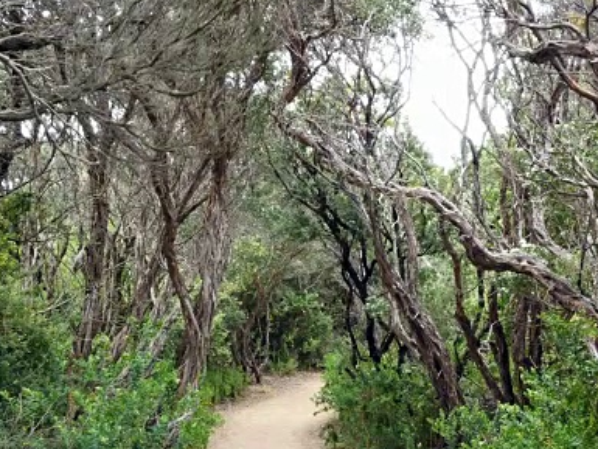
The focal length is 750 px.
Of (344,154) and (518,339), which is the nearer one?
(518,339)

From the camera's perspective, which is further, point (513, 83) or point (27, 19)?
point (513, 83)

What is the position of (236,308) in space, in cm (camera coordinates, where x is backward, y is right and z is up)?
(-1900, -158, -213)

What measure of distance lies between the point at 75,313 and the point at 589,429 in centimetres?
553

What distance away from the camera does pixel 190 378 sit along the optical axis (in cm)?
867

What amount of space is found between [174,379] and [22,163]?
2861mm

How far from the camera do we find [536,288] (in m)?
5.39

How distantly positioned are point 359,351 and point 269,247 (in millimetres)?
5353

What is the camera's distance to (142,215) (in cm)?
861

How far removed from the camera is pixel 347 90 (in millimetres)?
10326

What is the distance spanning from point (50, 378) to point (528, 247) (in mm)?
4007

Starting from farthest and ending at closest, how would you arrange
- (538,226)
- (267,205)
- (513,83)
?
(267,205)
(513,83)
(538,226)

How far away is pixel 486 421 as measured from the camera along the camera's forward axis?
764 centimetres

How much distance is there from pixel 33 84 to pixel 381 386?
7.57 metres

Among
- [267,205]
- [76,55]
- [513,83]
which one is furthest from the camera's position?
[267,205]

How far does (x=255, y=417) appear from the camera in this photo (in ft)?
55.2

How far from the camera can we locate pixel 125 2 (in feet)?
17.7

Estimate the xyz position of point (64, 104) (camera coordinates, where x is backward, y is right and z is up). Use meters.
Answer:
(-5.26, -1.63, 0.83)

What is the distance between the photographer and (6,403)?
5.99m

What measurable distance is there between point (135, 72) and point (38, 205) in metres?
3.05

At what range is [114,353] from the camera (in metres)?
7.82

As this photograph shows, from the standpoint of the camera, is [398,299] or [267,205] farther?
[267,205]

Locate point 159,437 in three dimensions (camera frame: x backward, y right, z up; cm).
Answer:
(-593, -111, -169)
